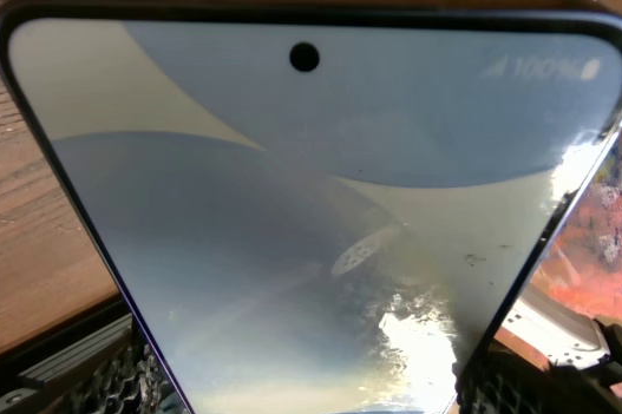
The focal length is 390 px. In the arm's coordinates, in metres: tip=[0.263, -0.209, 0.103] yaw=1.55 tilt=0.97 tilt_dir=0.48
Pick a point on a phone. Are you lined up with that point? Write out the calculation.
Phone: pixel (325, 163)
Spot straight below the gripper: (313, 348)
Offset right in the picture ≈ 0.017 m
Offset up in the picture ≈ 0.047 m
Picture right, in the arm's axes = (cos(yaw), sin(yaw)) = (cos(1.55), sin(1.55)) = (0.021, 1.000)
Picture up, in the arm's axes = (-sin(yaw), cos(yaw)) = (-1.000, 0.021)
Move = offset right · picture right + offset up · picture up = 0.017 · (0.021, 1.000) + 0.047 · (-1.000, 0.021) = (-0.047, 0.018) m
New position = tip + move = (0.263, -0.209) + (-0.047, 0.018) = (0.216, -0.191) m
Length of the move = √((-0.047)² + 0.018²) = 0.050 m
Lined up (within 0.02 m)? 0.050 ≥ 0.02, so no
